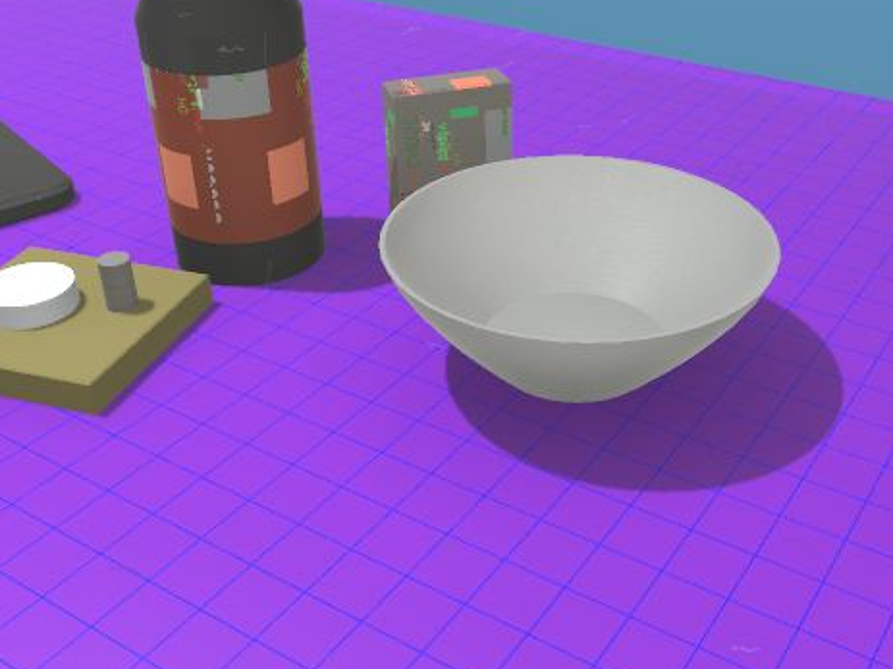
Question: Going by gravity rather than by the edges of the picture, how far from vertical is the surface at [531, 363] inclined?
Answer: approx. 35 deg

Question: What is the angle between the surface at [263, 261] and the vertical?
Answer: approx. 0 deg

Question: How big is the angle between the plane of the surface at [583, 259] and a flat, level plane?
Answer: approx. 48 deg

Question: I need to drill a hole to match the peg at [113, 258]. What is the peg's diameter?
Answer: approx. 0.3 inches

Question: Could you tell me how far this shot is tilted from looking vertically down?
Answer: approx. 57 deg

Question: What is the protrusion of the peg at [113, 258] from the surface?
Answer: approx. 0.6 inches

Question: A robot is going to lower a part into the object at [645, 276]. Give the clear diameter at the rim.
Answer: approx. 4.0 inches

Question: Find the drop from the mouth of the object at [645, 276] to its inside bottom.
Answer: approx. 1.3 inches

